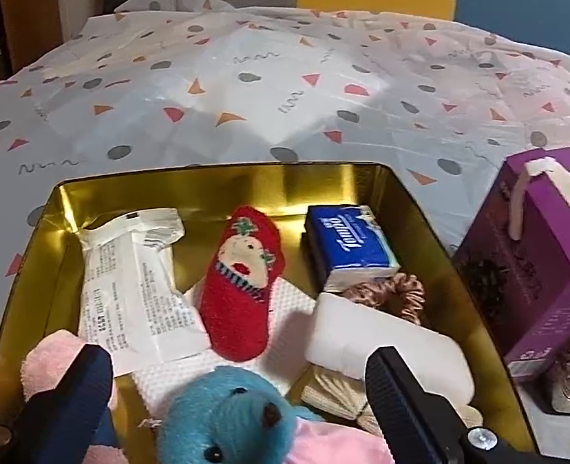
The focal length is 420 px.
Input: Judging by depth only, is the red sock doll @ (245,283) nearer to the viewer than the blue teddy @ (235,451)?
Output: No.
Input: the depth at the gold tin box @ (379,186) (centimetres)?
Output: The camera is 35.8 centimetres from the gold tin box @ (379,186).
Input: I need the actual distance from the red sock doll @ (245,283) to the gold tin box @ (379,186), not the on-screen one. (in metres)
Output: About 0.162 metres apart.
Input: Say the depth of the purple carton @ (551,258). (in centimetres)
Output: About 20.3 centimetres from the camera.
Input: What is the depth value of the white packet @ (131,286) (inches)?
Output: Depth: 9.9 inches.
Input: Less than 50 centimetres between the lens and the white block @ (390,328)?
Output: Yes.
